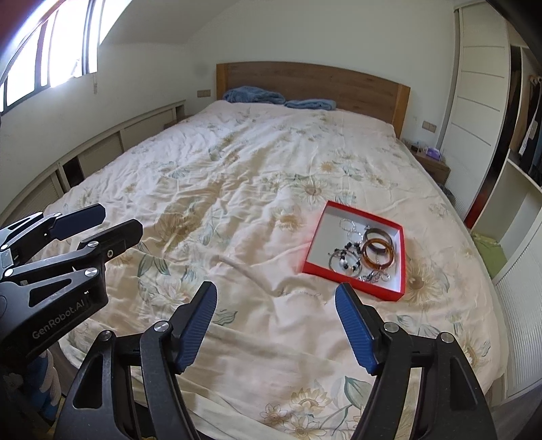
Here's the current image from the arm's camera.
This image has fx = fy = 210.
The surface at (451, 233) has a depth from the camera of 46.7 centimetres.
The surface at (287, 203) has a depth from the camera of 54.1 centimetres.
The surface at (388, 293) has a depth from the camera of 33.1 centimetres.
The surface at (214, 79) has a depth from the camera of 167.7 centimetres.
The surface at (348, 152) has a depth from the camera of 89.3 centimetres.
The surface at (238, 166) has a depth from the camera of 65.1 centimetres.
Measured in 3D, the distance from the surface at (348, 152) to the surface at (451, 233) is 59.7 centimetres.
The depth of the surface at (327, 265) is 40.4 centimetres.
